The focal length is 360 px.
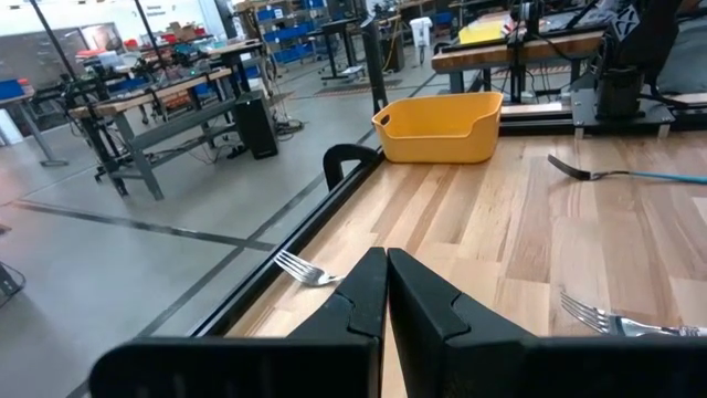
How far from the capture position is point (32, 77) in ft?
12.984

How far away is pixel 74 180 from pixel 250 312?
4995 mm

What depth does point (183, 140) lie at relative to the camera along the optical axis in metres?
4.180

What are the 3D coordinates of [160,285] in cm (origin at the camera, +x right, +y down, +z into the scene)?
(-111.5, 47.7, 203.3)

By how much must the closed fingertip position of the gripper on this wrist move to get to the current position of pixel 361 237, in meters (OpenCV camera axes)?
(-0.003, 0.025, 0.342)

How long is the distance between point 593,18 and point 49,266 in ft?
11.711

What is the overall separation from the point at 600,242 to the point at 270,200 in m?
2.564

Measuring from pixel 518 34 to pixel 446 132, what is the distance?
3.610ft

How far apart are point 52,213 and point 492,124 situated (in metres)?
4.247

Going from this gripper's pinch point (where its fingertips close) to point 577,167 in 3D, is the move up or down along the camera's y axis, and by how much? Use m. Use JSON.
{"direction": "up", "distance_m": 0.068}

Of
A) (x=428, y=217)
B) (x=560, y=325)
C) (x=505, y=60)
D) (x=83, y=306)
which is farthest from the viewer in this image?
(x=83, y=306)

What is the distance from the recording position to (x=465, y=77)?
2.289 m

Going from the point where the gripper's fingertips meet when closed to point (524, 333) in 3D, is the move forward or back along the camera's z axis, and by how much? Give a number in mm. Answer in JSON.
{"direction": "back", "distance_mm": 50}

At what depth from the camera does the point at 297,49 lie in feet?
20.712

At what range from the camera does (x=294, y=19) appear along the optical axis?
19.151ft

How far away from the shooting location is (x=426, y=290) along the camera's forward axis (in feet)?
0.248

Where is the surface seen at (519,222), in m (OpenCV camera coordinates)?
(0.189, 0.024, 0.412)

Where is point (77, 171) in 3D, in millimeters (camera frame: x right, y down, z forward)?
(-3479, -379, 4433)

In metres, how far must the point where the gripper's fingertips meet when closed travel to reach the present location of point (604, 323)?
0.258

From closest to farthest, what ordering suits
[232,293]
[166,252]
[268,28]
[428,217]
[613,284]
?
[613,284] < [232,293] < [428,217] < [166,252] < [268,28]

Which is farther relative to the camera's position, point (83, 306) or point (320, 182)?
point (320, 182)

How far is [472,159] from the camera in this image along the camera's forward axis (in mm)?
565

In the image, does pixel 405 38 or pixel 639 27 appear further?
pixel 405 38

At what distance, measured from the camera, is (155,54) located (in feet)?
12.262

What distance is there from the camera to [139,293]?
79.09 inches

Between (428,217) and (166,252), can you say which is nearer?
(428,217)

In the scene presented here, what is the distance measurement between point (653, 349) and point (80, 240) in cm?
352.7
